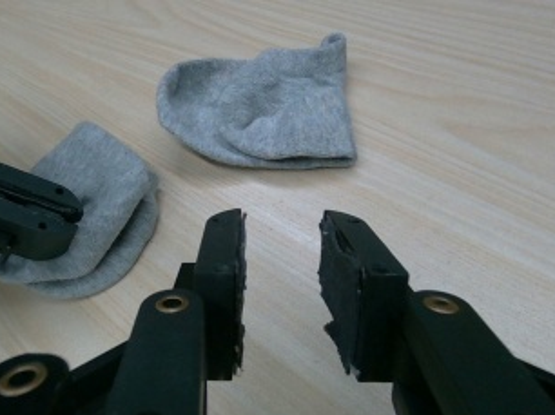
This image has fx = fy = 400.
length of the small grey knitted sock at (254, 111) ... 3.5 in
